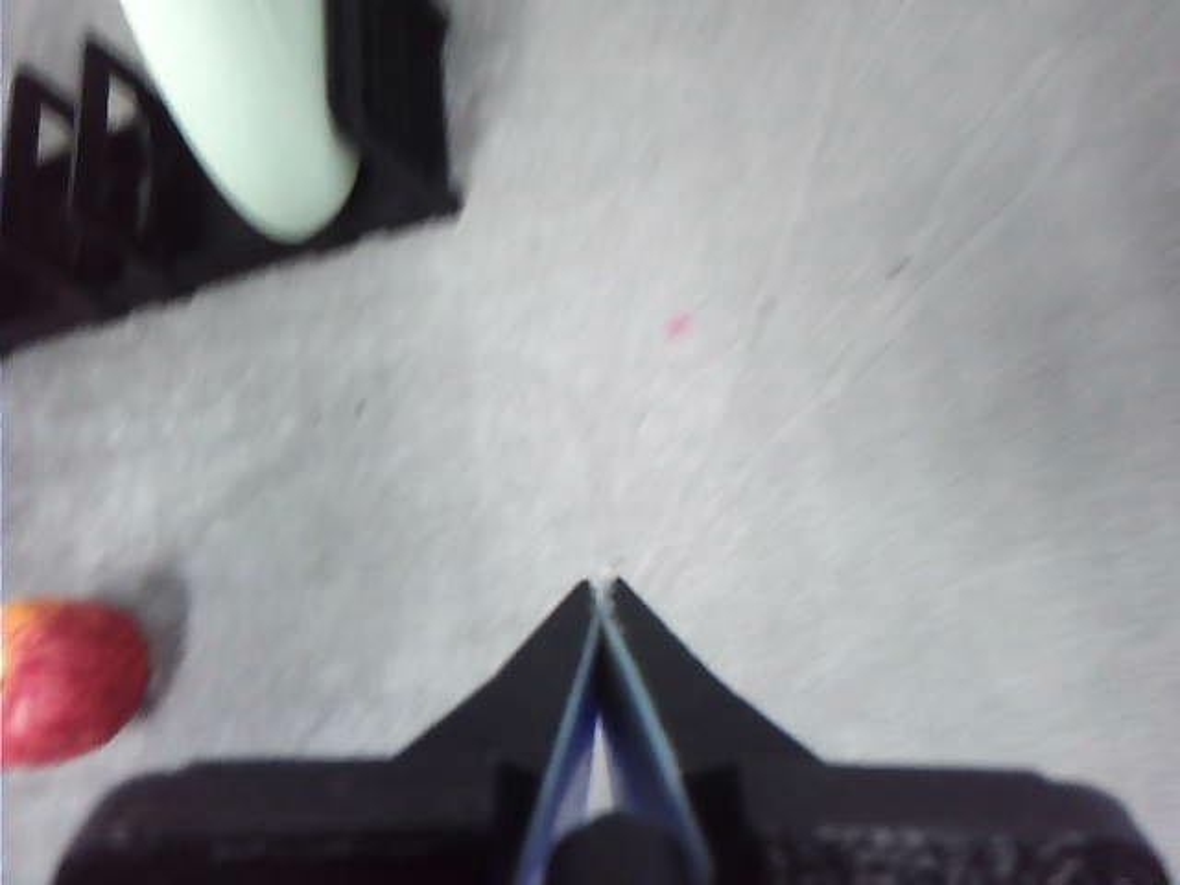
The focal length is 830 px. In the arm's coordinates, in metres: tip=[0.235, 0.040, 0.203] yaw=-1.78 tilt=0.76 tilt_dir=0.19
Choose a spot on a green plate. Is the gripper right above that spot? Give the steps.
Green plate: at (242, 102)
Where the gripper would land: (778, 669)
Gap right in the picture ≈ -0.153 m
Gap up in the picture ≈ 0.180 m
Picture right, in the arm's axes = (cos(yaw), sin(yaw)) = (cos(-1.78), sin(-1.78)) = (-0.208, -0.978)
Picture up, in the arm's axes = (-sin(yaw), cos(yaw)) = (0.978, -0.208)
Move = gap right × picture right + gap up × picture up = -0.153 × (-0.208, -0.978) + 0.180 × (0.978, -0.208) = (0.208, 0.112) m
Goal = tip + move = (0.235, 0.040) + (0.208, 0.112) = (0.443, 0.152) m
Length of the move = √(0.208² + 0.112²) = 0.236 m
Lined up (within 0.02 m)? 0.236 ≥ 0.02, so no
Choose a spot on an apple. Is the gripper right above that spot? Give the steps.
Apple: at (65, 681)
Where the gripper would land: (778, 669)
Gap right in the picture ≈ -0.294 m
Gap up in the picture ≈ -0.006 m
Picture right, in the arm's axes = (cos(yaw), sin(yaw)) = (cos(-1.78), sin(-1.78)) = (-0.208, -0.978)
Picture up, in the arm's axes = (-sin(yaw), cos(yaw)) = (0.978, -0.208)
Move = gap right × picture right + gap up × picture up = -0.294 × (-0.208, -0.978) + (-0.006) × (0.978, -0.208) = (0.055, 0.289) m
Goal = tip + move = (0.235, 0.040) + (0.055, 0.289) = (0.290, 0.329) m
Length of the move = √(0.055² + 0.289²) = 0.294 m
Lined up (within 0.02 m)? 0.294 ≥ 0.02, so no
